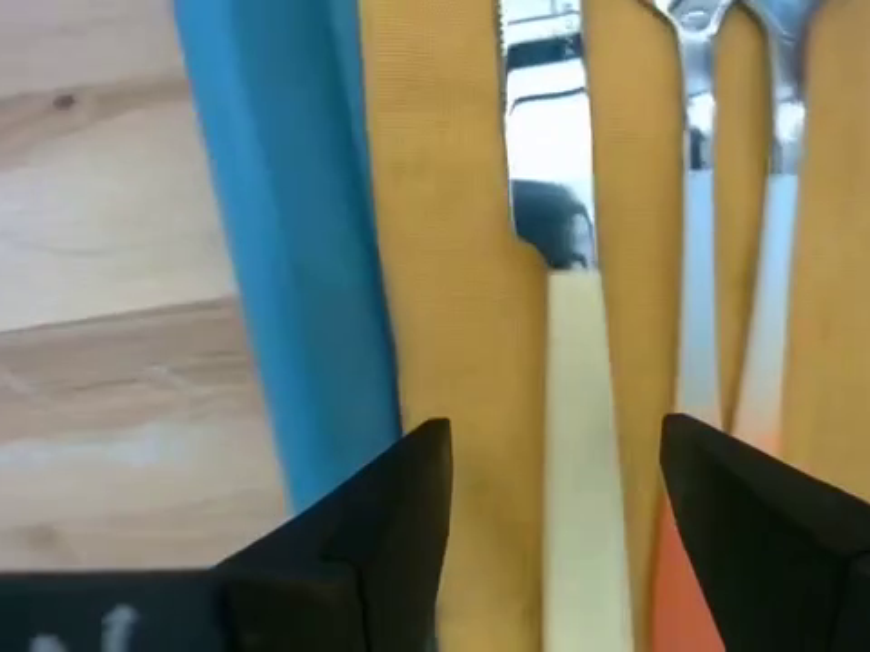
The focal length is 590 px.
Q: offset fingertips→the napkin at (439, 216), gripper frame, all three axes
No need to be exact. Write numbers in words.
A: left by two centimetres, then up by four centimetres, then forward by two centimetres
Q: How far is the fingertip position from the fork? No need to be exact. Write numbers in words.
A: six centimetres
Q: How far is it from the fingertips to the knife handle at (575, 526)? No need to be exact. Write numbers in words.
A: two centimetres
